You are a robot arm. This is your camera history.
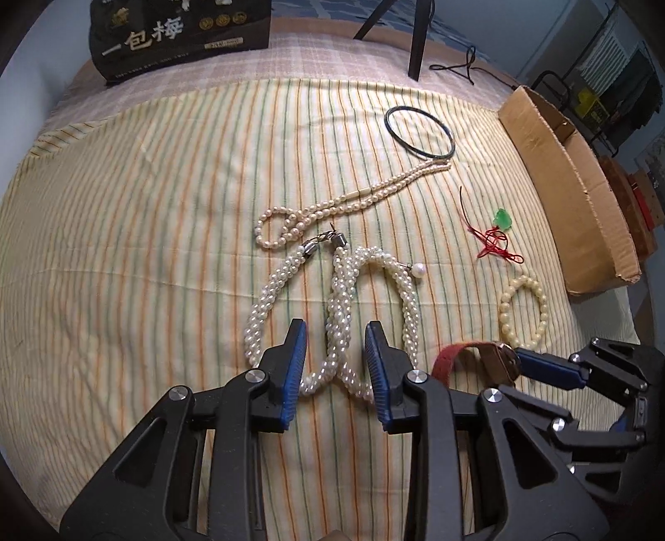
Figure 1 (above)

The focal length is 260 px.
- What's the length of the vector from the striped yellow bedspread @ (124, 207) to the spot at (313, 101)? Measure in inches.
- Around 6.7 inches, point to point.
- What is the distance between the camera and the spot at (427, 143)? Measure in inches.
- 7.6 inches or so.
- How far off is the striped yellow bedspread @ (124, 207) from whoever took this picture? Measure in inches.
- The striped yellow bedspread @ (124, 207) sits about 5.0 inches away.
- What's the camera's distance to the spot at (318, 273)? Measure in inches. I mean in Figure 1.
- The camera is 5.4 inches from the spot at (318, 273).
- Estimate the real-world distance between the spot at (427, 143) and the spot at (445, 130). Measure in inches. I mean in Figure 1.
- Around 1.6 inches, point to point.
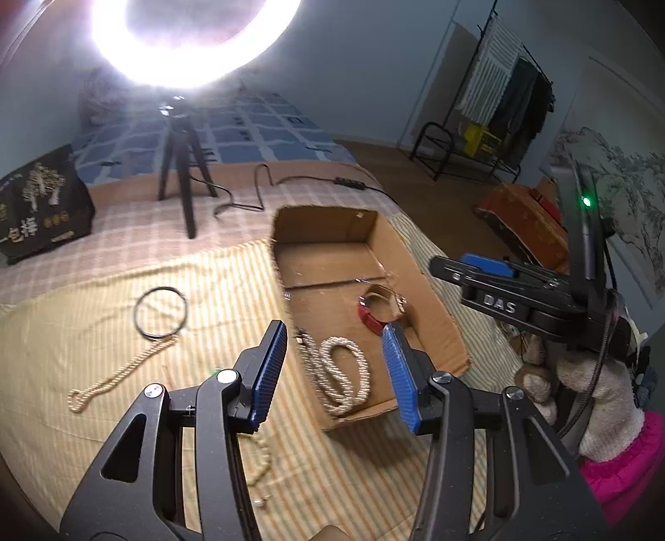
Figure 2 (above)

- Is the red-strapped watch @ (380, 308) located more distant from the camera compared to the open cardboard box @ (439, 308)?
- Yes
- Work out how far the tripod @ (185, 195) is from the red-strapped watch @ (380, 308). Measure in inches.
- Approximately 12.3 inches.
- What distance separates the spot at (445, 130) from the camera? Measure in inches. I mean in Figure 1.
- It's about 8.2 inches away.
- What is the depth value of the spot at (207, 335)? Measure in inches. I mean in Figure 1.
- The spot at (207, 335) sits about 4.5 inches away.
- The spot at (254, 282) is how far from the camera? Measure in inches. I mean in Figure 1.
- I'd estimate 5.1 inches.
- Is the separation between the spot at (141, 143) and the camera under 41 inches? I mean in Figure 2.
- Yes
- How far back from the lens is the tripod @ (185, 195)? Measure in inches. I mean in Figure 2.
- Roughly 12.4 inches from the viewpoint.
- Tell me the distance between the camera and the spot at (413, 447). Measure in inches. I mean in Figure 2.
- Estimated at 8.3 inches.
